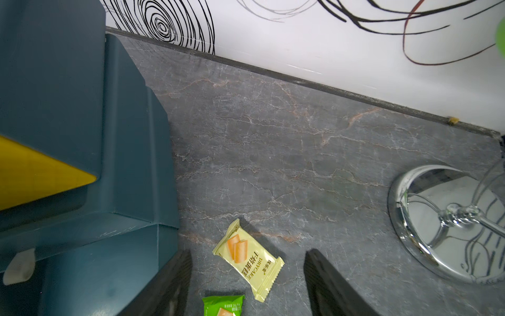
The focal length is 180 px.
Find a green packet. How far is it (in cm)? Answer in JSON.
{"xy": [218, 305], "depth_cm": 21.4}
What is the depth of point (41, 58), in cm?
10.8
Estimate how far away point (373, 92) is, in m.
0.360
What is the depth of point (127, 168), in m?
0.165
